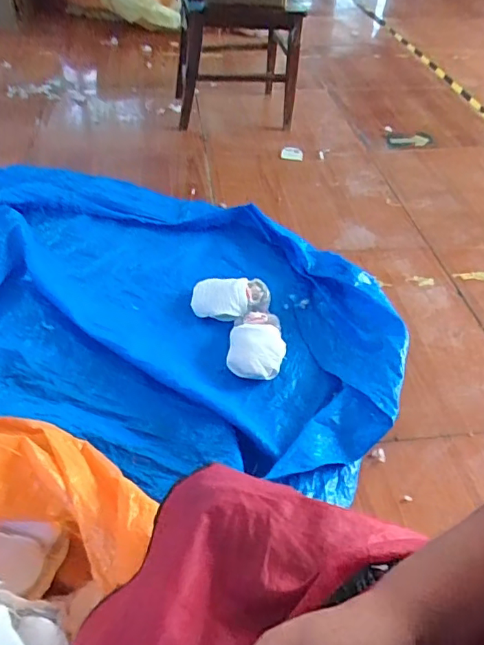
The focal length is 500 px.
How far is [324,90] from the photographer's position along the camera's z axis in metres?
1.993

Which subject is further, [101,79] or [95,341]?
[101,79]

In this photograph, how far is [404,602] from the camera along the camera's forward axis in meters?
0.314

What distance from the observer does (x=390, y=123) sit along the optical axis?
2.053 metres

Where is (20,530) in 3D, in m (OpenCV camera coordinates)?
(-0.329, 0.308, 0.745)

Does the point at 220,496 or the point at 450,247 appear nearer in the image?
the point at 220,496

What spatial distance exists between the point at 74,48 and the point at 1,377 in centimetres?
183.7

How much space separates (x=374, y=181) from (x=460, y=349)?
2.422 feet

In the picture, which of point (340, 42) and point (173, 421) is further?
point (340, 42)

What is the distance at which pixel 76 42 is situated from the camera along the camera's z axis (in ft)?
7.246

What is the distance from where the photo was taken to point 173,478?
0.888m

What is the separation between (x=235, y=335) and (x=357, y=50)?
1917mm

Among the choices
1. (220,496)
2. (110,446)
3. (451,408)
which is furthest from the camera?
(451,408)

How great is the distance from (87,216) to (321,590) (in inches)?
46.35

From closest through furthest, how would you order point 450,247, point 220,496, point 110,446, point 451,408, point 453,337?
point 220,496 → point 110,446 → point 451,408 → point 453,337 → point 450,247

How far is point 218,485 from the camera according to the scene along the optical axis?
49.1 cm

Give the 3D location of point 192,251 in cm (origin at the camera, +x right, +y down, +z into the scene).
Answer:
(-13.0, -18.7, 131.5)

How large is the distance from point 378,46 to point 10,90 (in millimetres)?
1788

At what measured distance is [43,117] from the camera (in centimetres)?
169.2

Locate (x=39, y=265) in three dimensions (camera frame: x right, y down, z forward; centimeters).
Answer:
(-48.3, -13.7, 120.1)

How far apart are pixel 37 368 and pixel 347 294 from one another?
697mm

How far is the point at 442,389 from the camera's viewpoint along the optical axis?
1086 mm

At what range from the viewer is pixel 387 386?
3.175 ft
